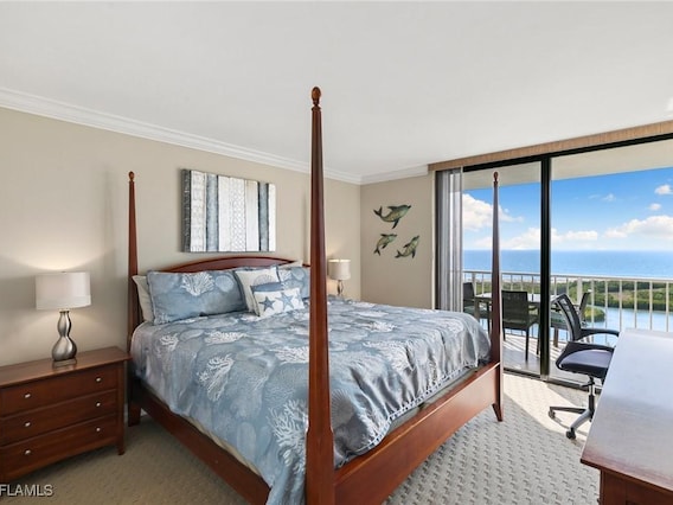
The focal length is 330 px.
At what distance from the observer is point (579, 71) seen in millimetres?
1951

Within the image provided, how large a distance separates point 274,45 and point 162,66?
0.73 meters

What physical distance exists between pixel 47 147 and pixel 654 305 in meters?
6.13

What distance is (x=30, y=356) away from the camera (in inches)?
95.3

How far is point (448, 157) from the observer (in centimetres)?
389

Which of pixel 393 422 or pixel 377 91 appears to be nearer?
pixel 393 422

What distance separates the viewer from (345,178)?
15.7 ft

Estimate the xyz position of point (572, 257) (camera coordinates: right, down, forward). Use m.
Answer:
(3.04, 0.07, 4.14)

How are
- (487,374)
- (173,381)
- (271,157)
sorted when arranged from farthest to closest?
(271,157)
(487,374)
(173,381)

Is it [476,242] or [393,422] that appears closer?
[393,422]

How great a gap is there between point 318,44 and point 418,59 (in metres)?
0.58

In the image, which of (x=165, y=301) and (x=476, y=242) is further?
(x=476, y=242)

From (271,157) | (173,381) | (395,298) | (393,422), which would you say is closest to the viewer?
(393,422)

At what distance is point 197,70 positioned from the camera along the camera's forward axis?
204 cm

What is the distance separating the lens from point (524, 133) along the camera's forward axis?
3.04 metres

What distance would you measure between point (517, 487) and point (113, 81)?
138 inches

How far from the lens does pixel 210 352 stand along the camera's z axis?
1943 millimetres

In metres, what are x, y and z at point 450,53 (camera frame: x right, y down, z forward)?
(0.63, -1.09, 1.80)

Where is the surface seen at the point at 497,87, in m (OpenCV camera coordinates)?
(1.07, -1.10, 2.17)

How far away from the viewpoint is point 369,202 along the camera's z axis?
4.96m

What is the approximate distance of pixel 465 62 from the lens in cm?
188

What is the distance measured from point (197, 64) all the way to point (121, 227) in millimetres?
1565

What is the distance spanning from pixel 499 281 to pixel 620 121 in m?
1.72
